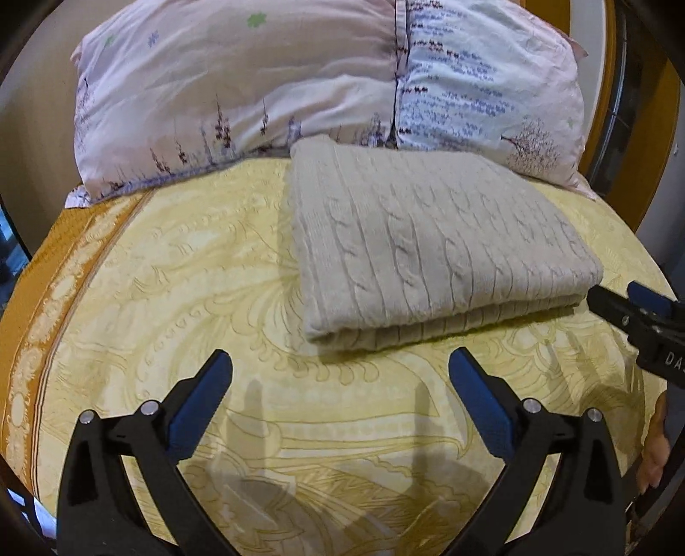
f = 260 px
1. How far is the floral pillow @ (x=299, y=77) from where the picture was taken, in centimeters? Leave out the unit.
25.7
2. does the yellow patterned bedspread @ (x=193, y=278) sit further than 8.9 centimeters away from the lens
Yes
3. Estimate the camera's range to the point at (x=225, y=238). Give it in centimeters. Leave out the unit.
20.8
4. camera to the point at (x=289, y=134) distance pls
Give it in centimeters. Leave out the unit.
29.4
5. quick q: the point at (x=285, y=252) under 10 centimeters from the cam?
No
